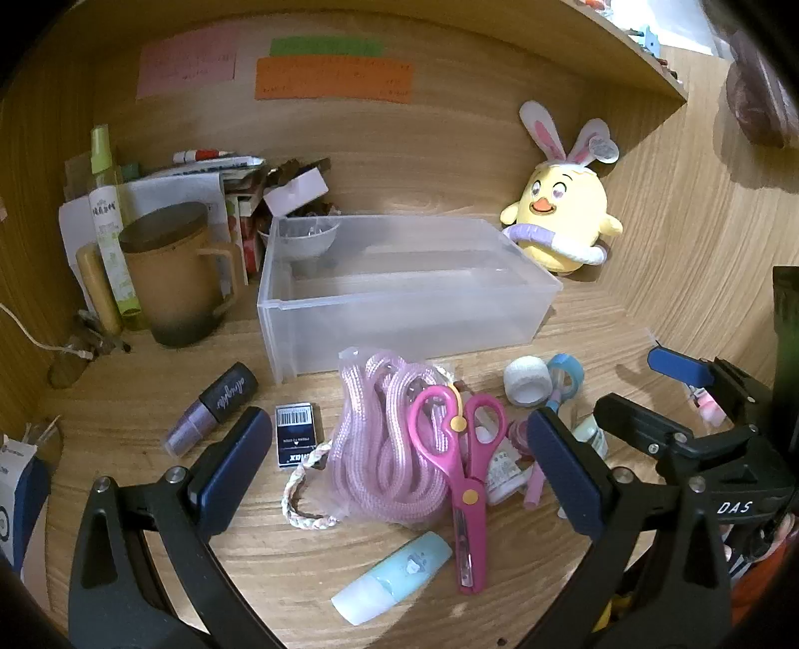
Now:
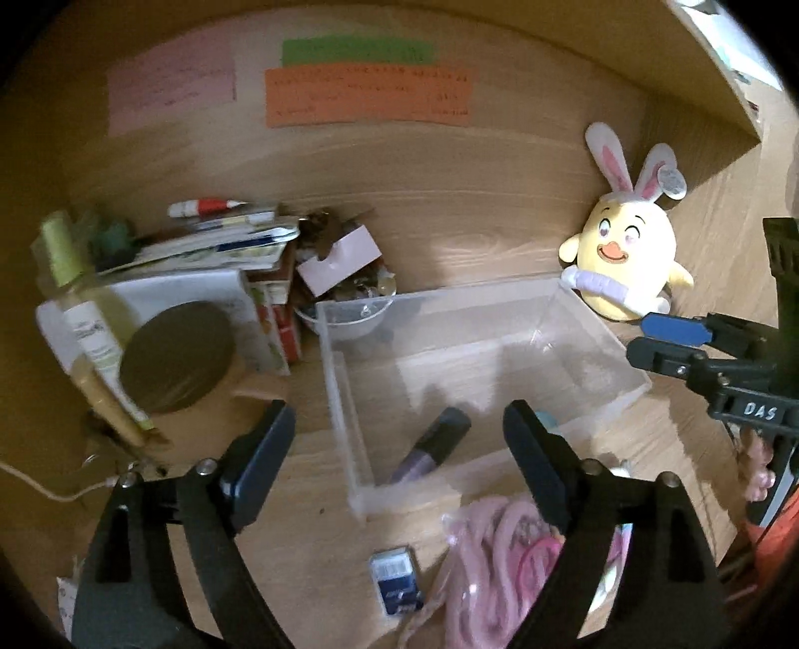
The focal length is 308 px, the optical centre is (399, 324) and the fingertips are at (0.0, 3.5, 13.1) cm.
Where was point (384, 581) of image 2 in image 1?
[283, 427]
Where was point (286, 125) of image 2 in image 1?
[269, 98]
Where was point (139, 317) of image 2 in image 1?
[141, 211]
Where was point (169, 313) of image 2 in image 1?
[163, 208]
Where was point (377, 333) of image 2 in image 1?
[323, 260]
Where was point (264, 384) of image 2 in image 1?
[222, 249]
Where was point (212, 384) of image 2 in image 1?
[186, 235]
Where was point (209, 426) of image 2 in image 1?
[177, 275]
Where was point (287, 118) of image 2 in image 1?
[270, 93]
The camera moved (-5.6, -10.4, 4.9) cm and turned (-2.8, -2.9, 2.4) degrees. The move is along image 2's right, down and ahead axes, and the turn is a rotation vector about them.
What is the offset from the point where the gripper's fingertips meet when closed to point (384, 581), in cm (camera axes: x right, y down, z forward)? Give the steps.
In image 1: (283, 427)
Lens distortion: too large to triangulate
Depth by eye ≈ 14.9 cm
Right of the camera ≈ -1.0 cm
Down from the camera ≈ 17.0 cm
Offset = (right, down, depth) - fingertips = (-1.0, 17.0, 14.9) - (0.0, 3.5, 13.1) = (-1.0, 13.5, 1.8) cm
Would closing now pinch that exact spot? no
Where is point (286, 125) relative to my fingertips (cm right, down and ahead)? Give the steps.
In image 1: (269, 98)
Lens distortion: too large to triangulate
Depth by eye ≈ 23.0 cm
Right of the camera ≈ -10.6 cm
Down from the camera ≈ -18.7 cm
Offset = (right, down, depth) - fingertips = (-10.6, -18.7, 23.0) - (0.0, 3.5, 13.1) = (-10.6, -22.2, 9.9) cm
Would closing now pinch that exact spot? no
